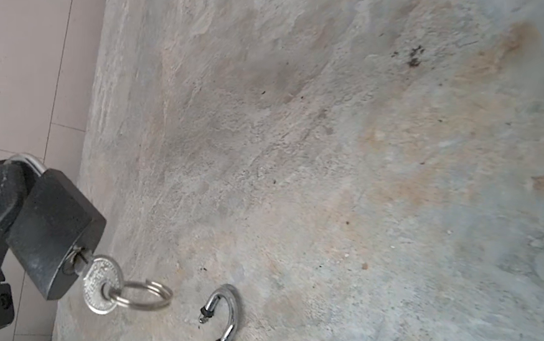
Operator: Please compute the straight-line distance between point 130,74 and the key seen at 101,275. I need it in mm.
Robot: 461 millimeters
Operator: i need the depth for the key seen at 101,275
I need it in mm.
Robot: 123 millimeters
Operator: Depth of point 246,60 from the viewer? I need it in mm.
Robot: 365 millimeters
